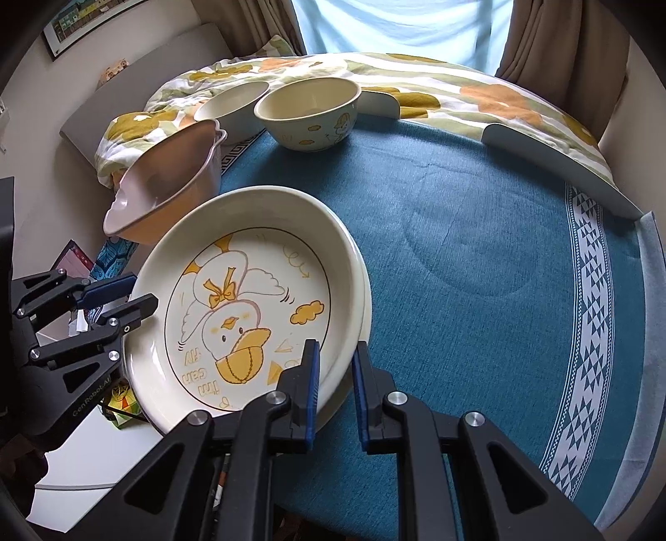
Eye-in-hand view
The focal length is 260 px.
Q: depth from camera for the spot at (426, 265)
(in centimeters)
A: 18.2
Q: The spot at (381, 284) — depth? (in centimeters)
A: 18.0
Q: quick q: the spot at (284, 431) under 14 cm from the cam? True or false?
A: true
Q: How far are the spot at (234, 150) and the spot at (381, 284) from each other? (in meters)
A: 0.259
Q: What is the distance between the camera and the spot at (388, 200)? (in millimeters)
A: 212
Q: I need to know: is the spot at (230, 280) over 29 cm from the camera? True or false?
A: false
